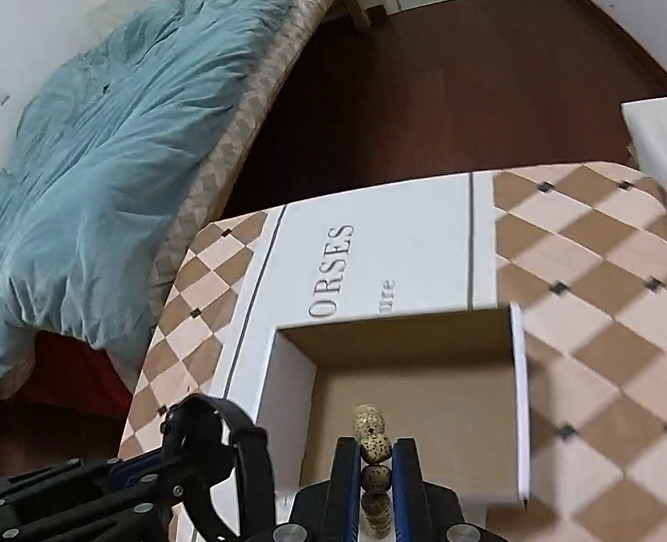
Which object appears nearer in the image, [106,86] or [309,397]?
[309,397]

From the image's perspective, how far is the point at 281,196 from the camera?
1373 mm

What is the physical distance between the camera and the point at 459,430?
28.3cm

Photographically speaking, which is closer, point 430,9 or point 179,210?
point 179,210

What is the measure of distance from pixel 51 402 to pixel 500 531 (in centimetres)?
104.9

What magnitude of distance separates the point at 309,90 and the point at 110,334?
5.177 feet

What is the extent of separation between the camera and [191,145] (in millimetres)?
674

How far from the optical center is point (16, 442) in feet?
4.216

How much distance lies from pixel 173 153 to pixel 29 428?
1371 millimetres

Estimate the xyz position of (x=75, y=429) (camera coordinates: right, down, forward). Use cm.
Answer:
(-85.8, 47.1, 115.2)

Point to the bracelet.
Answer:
[375,460]

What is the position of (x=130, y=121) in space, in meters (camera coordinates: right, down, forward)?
(-0.365, -0.280, 0.683)

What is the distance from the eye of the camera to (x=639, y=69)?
111.2 centimetres

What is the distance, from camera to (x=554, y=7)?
158.2 centimetres

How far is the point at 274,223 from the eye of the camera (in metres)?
0.521

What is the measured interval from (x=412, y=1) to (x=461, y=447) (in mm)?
2425

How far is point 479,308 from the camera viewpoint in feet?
0.856

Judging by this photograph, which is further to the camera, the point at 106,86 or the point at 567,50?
the point at 106,86
